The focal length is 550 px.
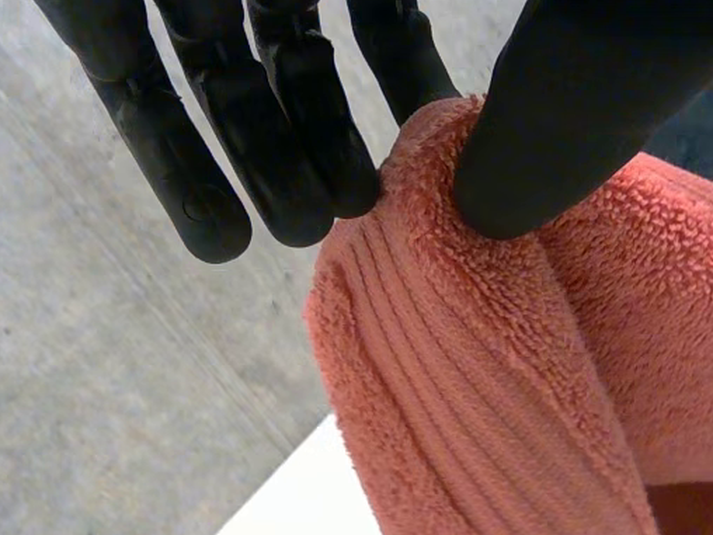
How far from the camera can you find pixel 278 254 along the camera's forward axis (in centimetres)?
70.8

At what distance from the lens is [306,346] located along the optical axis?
713 mm

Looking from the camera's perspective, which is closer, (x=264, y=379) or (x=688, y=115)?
(x=688, y=115)

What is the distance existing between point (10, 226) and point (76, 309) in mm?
108

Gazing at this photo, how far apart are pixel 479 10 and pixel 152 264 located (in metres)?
0.682

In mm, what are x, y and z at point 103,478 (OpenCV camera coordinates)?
(-269, 224, 591)

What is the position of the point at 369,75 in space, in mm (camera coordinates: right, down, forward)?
(20, -283, 801)

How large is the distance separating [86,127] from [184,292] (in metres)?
0.217

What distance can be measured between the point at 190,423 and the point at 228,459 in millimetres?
64

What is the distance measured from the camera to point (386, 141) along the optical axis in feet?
2.636

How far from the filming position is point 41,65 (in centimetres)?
60.4

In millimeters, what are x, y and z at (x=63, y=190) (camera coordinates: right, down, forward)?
(-320, -85, 602)

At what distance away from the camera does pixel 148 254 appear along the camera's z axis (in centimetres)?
63.5

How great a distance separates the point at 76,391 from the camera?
0.588 m

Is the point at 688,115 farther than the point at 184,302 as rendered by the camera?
No

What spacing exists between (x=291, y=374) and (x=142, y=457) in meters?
0.192

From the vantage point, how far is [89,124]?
0.620m

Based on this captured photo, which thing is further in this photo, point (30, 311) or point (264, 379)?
point (264, 379)

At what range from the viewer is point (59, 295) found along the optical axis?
59.0cm

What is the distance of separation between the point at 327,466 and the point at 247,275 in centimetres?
24.6

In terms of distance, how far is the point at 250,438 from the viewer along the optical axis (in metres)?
0.668
